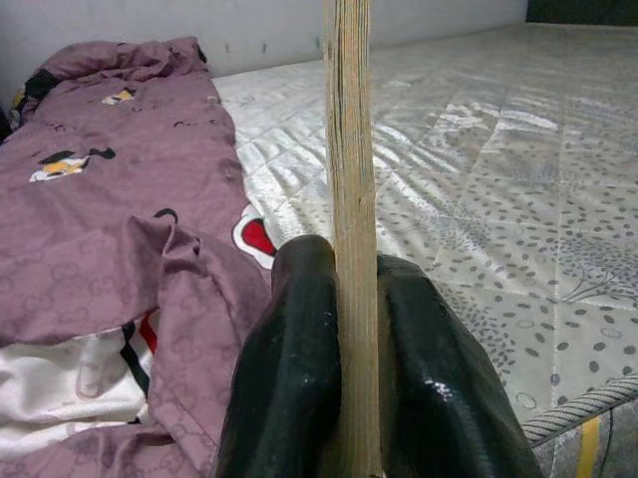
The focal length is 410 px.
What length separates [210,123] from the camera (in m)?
0.72

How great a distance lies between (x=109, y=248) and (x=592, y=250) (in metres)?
0.38

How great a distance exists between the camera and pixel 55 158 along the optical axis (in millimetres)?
666

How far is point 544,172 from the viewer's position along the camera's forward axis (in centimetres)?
46.8

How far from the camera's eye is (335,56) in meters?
0.08

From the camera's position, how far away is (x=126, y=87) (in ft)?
3.58

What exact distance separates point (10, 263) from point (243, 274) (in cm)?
14.8

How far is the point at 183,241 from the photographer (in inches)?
9.81

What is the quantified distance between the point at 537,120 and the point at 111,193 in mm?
618

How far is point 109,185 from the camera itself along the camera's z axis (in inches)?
20.78

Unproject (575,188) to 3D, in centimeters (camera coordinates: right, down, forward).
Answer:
(27.2, -5.2, 42.8)

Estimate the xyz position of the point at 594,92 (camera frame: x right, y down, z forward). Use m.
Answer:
(0.485, -0.257, 0.710)

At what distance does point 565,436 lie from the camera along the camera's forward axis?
214 mm

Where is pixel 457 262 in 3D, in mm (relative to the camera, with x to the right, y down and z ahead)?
(115, 21, 341)

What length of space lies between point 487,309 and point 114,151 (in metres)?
0.61

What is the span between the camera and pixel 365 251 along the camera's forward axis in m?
0.07

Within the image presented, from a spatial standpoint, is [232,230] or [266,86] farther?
[266,86]

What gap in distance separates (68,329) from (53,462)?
0.07 m

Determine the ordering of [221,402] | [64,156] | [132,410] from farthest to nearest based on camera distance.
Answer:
[64,156], [132,410], [221,402]

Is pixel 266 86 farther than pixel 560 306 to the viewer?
Yes

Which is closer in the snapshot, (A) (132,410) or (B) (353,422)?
(B) (353,422)

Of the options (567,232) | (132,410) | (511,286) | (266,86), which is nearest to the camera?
(132,410)
